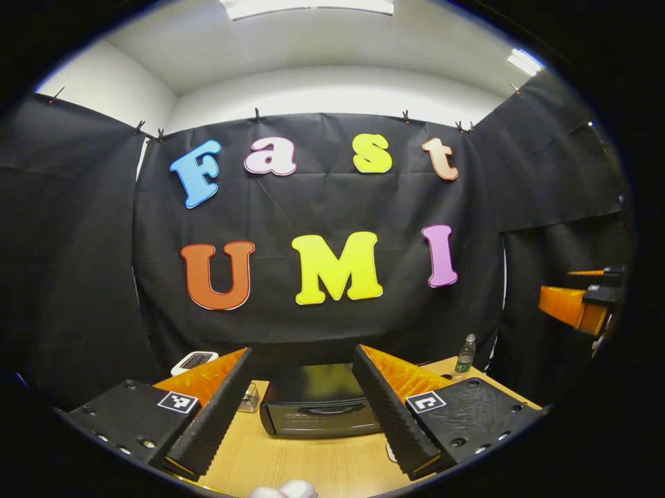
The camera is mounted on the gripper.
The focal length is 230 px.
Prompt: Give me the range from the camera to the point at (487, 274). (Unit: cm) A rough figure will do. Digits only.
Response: 88

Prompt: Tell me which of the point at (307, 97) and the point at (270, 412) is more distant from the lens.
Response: point at (307, 97)

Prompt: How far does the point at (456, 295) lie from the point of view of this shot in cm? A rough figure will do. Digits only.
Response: 87

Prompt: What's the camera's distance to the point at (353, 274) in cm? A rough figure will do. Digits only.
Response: 82

